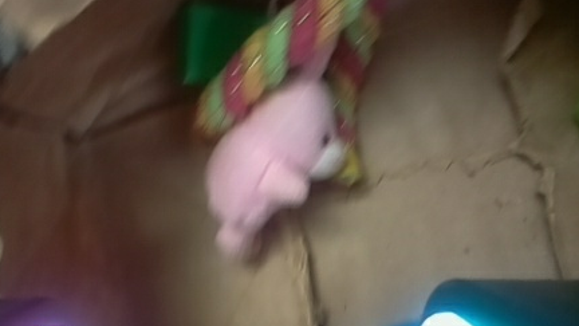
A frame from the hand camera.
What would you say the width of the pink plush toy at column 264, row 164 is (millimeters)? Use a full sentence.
The pink plush toy at column 264, row 164 is roughly 37 mm across.
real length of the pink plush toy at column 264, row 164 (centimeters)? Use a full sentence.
The estimate for the length of the pink plush toy at column 264, row 164 is 6.1 cm.
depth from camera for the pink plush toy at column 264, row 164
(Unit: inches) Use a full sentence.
From the viewpoint of this photo, the pink plush toy at column 264, row 164 is 6.4 in away.
